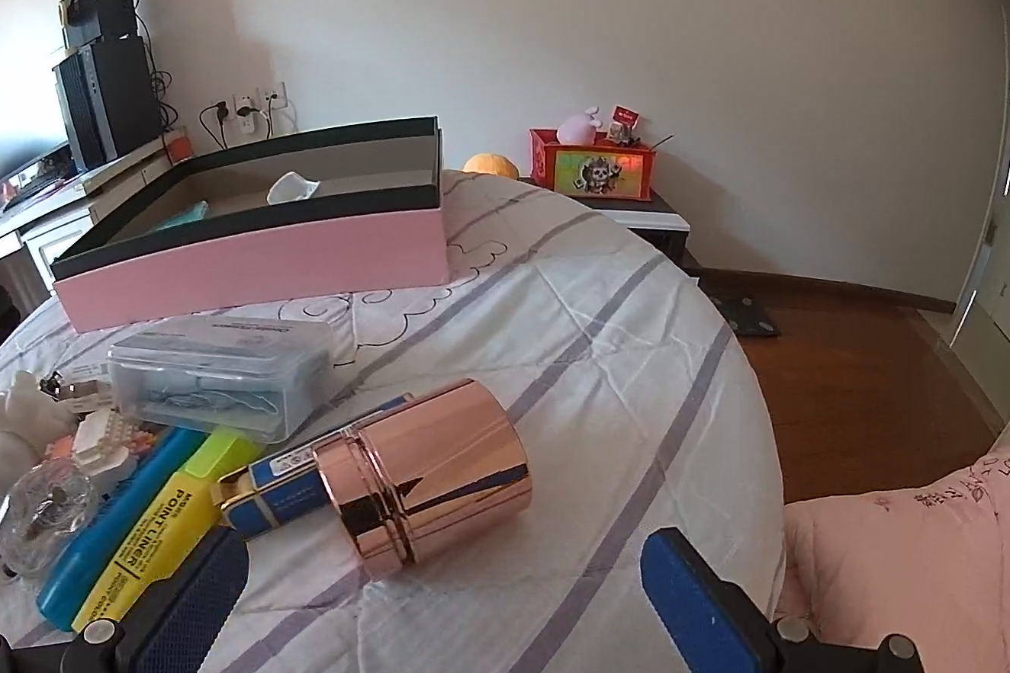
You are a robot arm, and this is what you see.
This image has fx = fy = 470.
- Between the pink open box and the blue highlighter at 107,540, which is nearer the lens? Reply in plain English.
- Going with the blue highlighter.
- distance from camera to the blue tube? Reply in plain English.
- It's roughly 6.0 inches from the lens.
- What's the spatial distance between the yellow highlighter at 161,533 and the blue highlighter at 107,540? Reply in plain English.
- Just about 1.0 inches.
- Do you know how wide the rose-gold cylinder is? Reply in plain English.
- Something like 2.1 inches.
